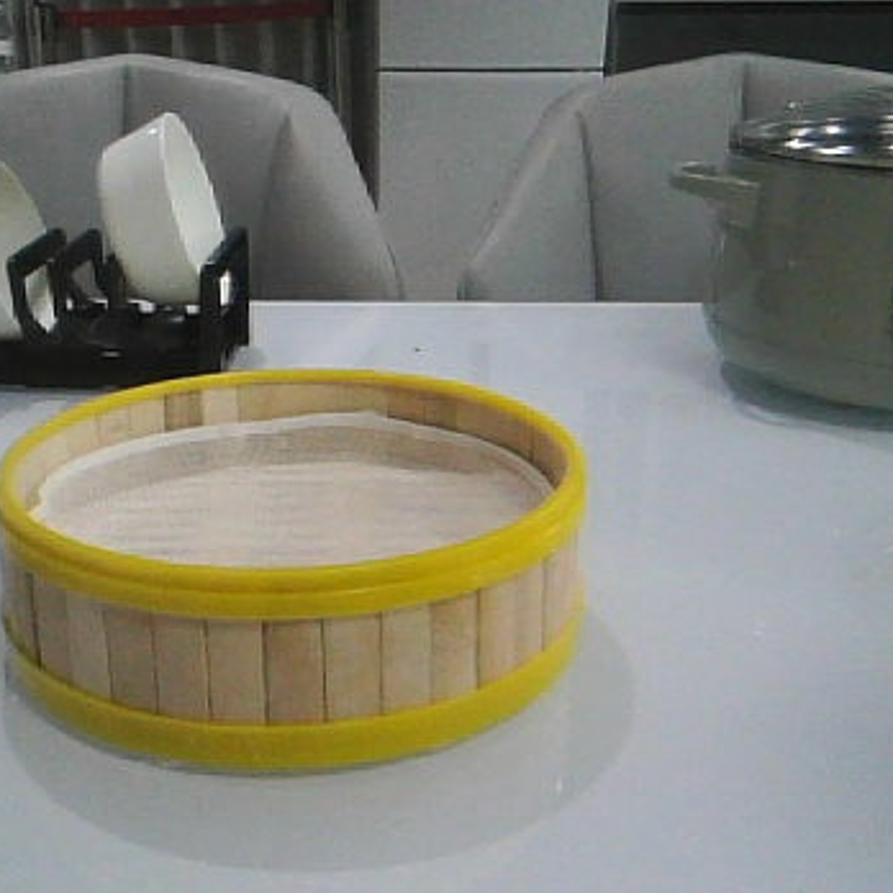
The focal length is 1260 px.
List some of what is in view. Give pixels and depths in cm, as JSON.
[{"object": "grey armchair", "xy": [596, 196], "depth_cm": 108.0}]
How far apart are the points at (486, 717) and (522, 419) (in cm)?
15.2
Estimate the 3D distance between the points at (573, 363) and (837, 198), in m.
0.21
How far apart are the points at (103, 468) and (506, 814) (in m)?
0.24
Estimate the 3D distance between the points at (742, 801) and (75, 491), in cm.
28.6
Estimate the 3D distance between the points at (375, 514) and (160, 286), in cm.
29.4
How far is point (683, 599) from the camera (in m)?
0.51
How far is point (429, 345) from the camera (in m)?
0.88
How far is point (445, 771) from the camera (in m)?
0.41
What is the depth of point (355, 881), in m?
0.36
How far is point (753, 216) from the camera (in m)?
0.70
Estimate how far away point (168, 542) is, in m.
0.50
